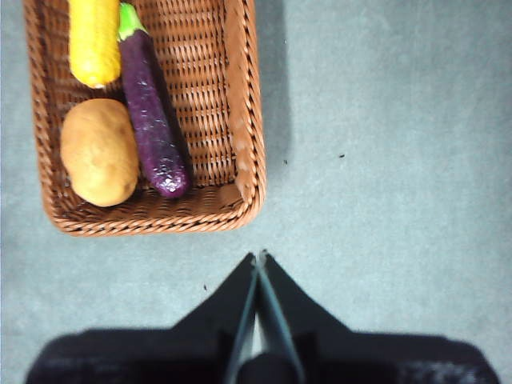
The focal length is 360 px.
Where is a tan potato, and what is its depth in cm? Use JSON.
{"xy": [99, 152], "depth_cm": 28.5}
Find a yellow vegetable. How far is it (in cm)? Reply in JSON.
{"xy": [94, 40], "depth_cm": 30.3}
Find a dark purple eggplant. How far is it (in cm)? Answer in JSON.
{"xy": [152, 120], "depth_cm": 30.5}
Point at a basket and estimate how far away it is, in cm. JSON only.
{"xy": [240, 104], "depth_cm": 29.5}
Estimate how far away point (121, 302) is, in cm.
37.3
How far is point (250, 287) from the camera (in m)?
0.10
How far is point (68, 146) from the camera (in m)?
0.29
